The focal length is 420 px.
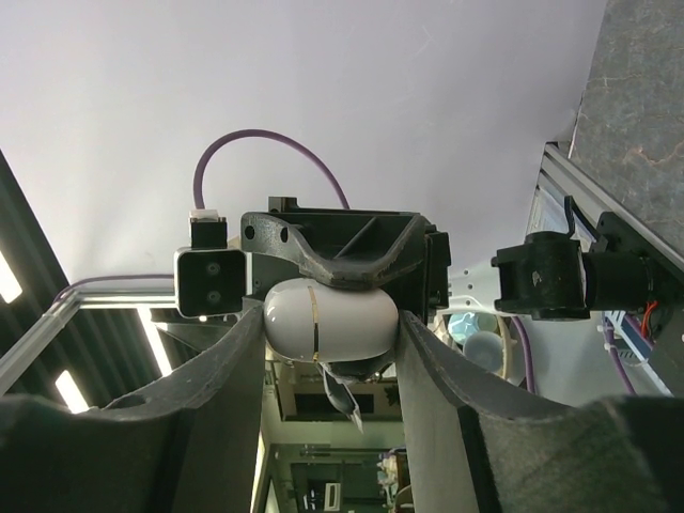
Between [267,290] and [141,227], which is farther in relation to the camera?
[141,227]

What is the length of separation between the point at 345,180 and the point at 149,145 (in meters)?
0.334

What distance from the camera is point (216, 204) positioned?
2.478 feet

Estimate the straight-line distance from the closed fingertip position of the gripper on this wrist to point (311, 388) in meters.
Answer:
4.834

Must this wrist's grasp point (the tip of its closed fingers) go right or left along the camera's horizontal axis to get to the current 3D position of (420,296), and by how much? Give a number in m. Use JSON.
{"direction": "right", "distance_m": 0.042}

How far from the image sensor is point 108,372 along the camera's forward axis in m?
2.710

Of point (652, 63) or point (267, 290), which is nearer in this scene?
point (267, 290)

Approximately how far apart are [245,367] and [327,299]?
41 millimetres

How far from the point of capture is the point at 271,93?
64.4cm

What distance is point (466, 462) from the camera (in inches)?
2.58

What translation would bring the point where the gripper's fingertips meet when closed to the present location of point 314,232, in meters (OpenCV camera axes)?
(-0.011, -0.033, 0.064)

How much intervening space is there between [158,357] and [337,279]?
3343mm

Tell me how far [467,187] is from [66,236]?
2.490ft

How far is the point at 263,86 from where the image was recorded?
638mm

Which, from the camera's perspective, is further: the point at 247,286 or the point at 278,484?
the point at 278,484

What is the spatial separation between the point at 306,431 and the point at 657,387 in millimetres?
4781

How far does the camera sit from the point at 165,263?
82.7 cm

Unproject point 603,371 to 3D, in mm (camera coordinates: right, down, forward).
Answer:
(329, 143, 517)

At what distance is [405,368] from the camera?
121mm

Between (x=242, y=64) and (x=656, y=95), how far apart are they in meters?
0.525

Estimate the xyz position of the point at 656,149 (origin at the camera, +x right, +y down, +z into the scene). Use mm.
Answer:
(320, -109, 418)

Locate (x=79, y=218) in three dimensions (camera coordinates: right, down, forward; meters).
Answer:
(-0.490, -0.073, 0.778)

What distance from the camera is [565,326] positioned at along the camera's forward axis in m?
0.617

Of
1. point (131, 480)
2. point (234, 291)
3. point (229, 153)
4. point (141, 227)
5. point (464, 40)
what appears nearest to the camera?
point (131, 480)

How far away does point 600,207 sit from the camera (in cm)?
51.6

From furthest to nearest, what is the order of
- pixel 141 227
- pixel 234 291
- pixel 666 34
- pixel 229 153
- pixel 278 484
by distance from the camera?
1. pixel 278 484
2. pixel 141 227
3. pixel 229 153
4. pixel 666 34
5. pixel 234 291

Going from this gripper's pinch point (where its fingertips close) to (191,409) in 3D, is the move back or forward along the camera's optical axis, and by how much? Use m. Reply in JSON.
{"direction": "back", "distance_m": 0.084}
